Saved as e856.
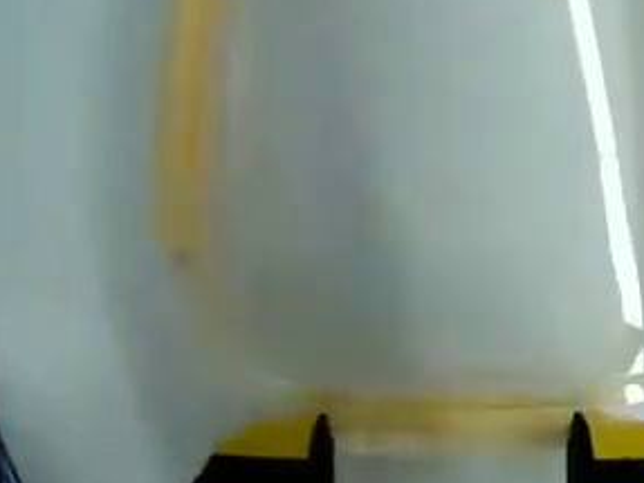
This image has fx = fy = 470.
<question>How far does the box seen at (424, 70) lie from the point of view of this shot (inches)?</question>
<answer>The box seen at (424, 70) appears at a camera distance of 4.5 in.</answer>
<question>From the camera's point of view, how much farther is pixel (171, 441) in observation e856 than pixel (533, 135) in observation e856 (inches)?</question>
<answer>Depth-wise, pixel (171, 441) in observation e856 exceeds pixel (533, 135) in observation e856 by 1.5 in.</answer>
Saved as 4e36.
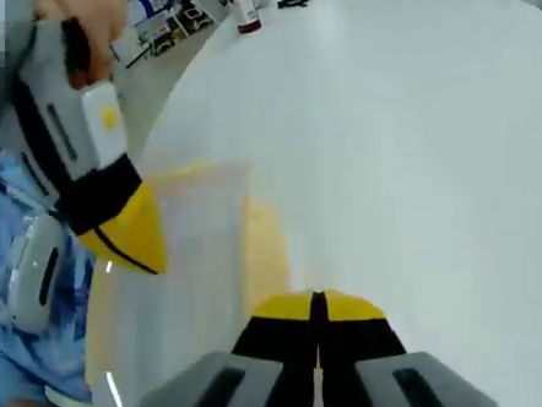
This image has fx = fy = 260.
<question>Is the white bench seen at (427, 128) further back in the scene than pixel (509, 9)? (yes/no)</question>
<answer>no</answer>
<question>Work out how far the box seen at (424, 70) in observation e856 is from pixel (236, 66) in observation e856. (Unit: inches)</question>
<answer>Measured point to point, the box seen at (424, 70) in observation e856 and pixel (236, 66) in observation e856 are 2.1 in apart.</answer>
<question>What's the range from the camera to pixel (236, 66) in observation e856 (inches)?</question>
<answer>From where the picture was taken, pixel (236, 66) in observation e856 is about 5.0 in away.</answer>
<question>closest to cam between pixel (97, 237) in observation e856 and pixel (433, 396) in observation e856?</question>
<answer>Of the two, pixel (97, 237) in observation e856 and pixel (433, 396) in observation e856, the one nearest the camera is pixel (433, 396) in observation e856.</answer>
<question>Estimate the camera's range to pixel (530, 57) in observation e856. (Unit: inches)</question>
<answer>Measured from the camera, pixel (530, 57) in observation e856 is 4.2 in away.</answer>
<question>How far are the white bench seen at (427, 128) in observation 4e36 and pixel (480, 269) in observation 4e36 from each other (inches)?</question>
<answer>The white bench seen at (427, 128) in observation 4e36 and pixel (480, 269) in observation 4e36 sit about 5.9 in from each other.</answer>
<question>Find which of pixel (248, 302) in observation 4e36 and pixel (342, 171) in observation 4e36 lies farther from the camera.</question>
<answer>From the camera's viewpoint, the farther of pixel (248, 302) in observation 4e36 and pixel (342, 171) in observation 4e36 is pixel (342, 171) in observation 4e36.</answer>
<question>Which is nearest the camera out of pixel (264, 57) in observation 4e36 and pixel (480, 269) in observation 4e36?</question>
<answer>The nearer to the camera, of pixel (264, 57) in observation 4e36 and pixel (480, 269) in observation 4e36, is pixel (480, 269) in observation 4e36.</answer>
